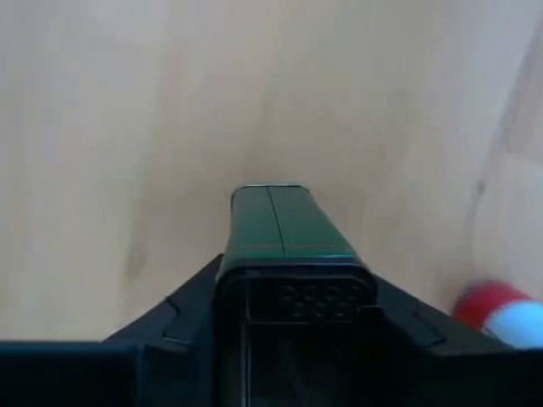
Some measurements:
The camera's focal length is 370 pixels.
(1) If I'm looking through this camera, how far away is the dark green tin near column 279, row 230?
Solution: 9.3 centimetres
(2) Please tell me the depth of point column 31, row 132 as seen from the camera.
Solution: 14.2 centimetres
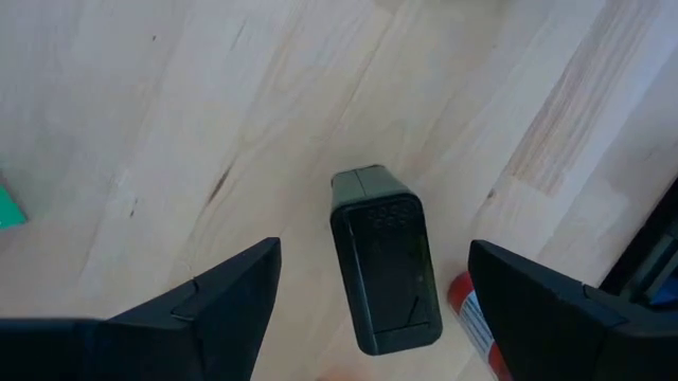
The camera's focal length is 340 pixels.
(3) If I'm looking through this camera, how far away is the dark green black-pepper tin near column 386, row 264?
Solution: 11.5 centimetres
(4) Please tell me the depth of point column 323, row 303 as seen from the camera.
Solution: 20.7 centimetres
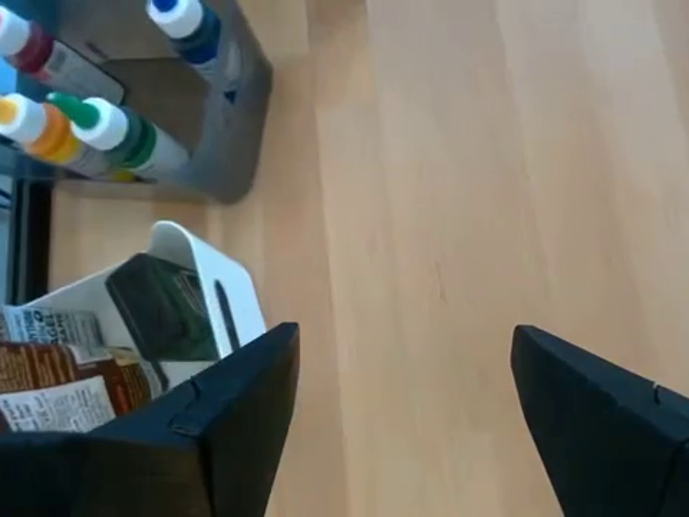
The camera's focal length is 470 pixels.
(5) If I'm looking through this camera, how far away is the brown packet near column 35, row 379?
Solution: 26.5 centimetres
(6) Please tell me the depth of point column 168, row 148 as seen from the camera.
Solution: 32.1 centimetres
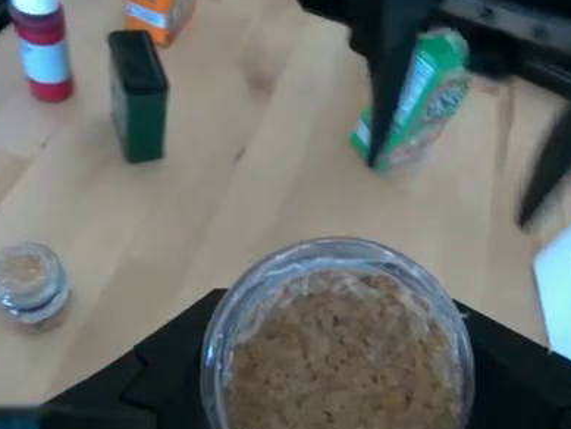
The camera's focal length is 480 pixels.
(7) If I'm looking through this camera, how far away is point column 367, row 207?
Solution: 42.1 centimetres
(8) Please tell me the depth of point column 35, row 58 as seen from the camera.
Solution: 35.3 centimetres
